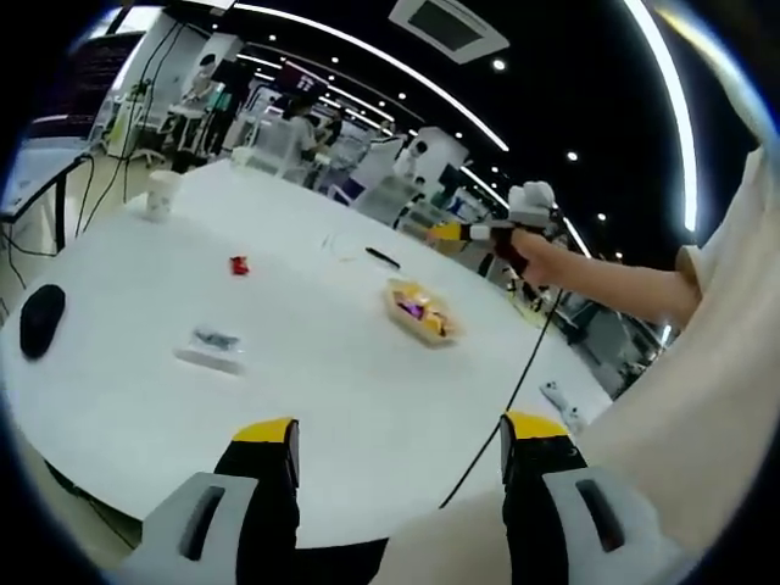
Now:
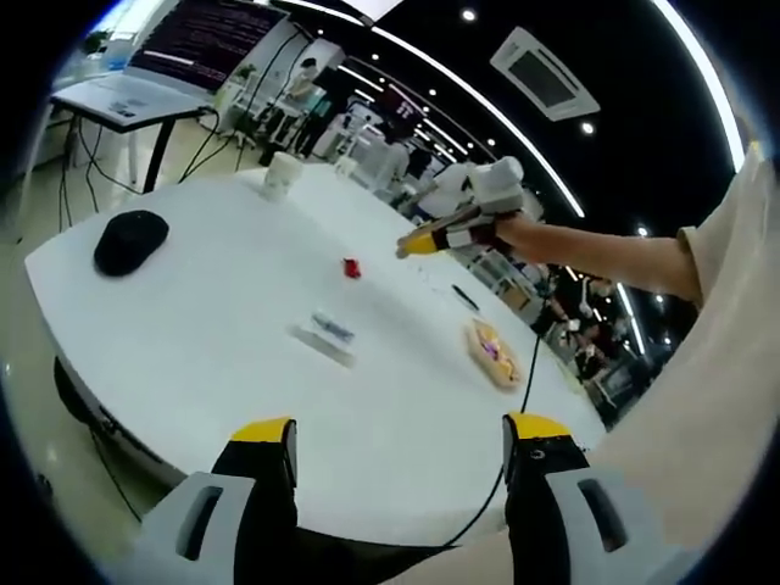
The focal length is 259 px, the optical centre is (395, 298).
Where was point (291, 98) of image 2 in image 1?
[195, 99]
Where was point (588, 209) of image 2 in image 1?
[511, 142]
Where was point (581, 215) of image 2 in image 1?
[505, 149]
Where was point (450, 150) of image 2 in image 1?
[362, 112]
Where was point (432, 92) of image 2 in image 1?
[334, 59]
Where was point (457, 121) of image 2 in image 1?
[365, 82]
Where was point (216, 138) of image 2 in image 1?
[125, 164]
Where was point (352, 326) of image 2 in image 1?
[239, 328]
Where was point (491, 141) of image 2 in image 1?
[402, 95]
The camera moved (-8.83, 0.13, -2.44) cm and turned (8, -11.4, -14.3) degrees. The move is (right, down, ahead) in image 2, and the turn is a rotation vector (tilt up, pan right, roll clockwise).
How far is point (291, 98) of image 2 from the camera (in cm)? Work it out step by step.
Same point in image 1: (195, 99)
Lens distortion: too large to triangulate
Depth ≈ 296.4 cm
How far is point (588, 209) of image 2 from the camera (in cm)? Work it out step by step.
Same point in image 1: (511, 142)
Lens distortion: too large to triangulate
Depth ≈ 349.5 cm
